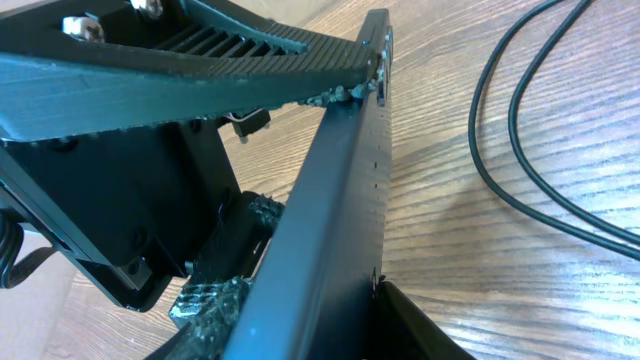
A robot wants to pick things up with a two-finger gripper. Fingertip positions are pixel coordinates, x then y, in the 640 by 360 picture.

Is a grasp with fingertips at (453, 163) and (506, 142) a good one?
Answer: Yes

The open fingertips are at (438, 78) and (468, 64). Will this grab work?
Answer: No

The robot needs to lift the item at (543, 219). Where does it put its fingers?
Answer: [[457, 154], [498, 139]]

